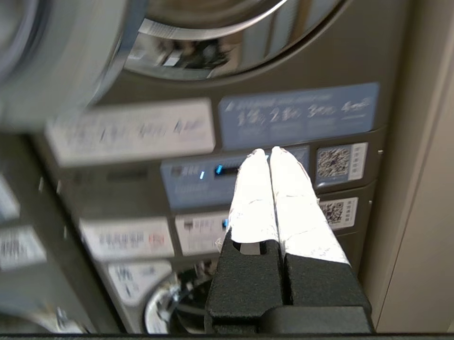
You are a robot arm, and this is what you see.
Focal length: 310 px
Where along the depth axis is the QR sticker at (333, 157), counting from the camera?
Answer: That's 60.6 cm.
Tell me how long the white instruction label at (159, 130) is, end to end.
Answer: About 28.7 cm, I think.
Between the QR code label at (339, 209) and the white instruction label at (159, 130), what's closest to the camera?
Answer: The white instruction label, it seems.
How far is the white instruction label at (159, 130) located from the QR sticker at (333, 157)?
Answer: Estimated: 33.4 cm.
